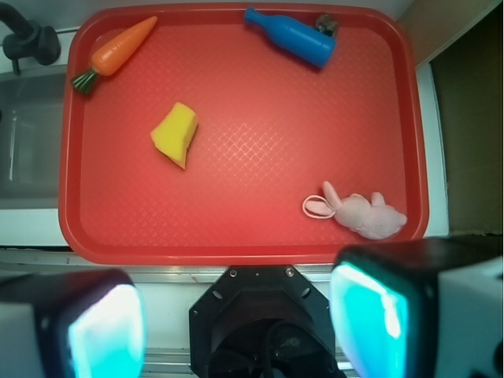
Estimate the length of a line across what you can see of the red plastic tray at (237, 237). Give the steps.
Physical span: about 41.4 cm
Edges: (62, 134), (421, 134)
Span in the image = 421 - 62 = 359 px
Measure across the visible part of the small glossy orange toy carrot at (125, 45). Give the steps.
Physical span: about 12.7 cm
Edges: (73, 87), (157, 20)
Span in the image = sqrt((157 - 73)^2 + (87 - 20)^2) = 107 px
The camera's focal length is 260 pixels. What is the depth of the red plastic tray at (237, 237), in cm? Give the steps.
Depth = focal length * physical span / span in the image = 260 * 41.4 / 359 = 30.0 cm
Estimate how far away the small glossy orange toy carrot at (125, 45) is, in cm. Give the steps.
Depth = focal length * physical span / span in the image = 260 * 12.7 / 107 = 30.9 cm
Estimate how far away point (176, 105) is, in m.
0.274
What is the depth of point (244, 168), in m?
0.298
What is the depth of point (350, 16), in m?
0.307
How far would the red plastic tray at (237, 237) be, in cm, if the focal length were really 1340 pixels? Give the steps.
Depth = focal length * physical span / span in the image = 1340 * 41.4 / 359 = 154.5 cm
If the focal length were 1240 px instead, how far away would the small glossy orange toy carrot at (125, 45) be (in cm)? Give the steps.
Depth = focal length * physical span / span in the image = 1240 * 12.7 / 107 = 147.2 cm
